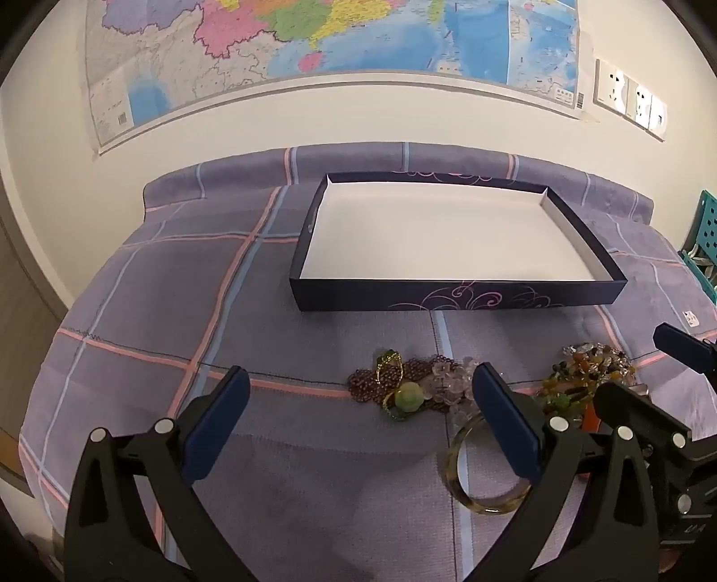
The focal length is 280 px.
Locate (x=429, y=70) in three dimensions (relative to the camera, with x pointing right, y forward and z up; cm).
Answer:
(9.4, 27.9, 29.8)

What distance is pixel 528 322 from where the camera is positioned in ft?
0.60

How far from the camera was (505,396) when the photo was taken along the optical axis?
0.08 metres

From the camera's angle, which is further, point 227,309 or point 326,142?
point 326,142

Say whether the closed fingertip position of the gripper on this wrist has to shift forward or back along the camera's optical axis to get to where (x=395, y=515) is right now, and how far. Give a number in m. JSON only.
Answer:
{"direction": "back", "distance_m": 0.029}

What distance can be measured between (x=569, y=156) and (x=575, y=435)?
48.7cm

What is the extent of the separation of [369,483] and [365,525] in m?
0.02

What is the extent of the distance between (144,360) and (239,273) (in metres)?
0.12

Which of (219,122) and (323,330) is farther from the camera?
(219,122)

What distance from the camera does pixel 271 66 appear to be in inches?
10.94

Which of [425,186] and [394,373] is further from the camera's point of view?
[425,186]

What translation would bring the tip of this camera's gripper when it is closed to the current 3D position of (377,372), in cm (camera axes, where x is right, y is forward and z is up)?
(1.0, 2.6, -1.4)

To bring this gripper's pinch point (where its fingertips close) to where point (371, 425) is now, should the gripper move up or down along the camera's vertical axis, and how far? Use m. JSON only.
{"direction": "down", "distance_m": 0.040}

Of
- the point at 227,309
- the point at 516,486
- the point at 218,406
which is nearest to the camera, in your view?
the point at 218,406

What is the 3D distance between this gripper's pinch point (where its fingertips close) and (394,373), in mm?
37

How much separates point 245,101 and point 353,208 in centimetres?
25.2

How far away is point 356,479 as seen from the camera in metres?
0.12

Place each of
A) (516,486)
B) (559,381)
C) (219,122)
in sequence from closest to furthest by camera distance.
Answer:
(516,486) < (559,381) < (219,122)

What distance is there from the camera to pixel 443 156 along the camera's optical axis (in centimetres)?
35.1

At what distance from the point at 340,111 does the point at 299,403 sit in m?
0.37

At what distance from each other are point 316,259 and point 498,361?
0.17m

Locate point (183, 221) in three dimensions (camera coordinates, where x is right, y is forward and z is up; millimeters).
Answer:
(-235, 304, 90)

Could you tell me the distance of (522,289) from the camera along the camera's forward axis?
6.92 inches

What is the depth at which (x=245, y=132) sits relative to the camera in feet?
1.15

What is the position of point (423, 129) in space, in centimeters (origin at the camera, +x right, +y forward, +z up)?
(9.1, 34.4, 23.2)

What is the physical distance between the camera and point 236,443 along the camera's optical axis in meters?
0.13

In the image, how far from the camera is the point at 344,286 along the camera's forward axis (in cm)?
18.0
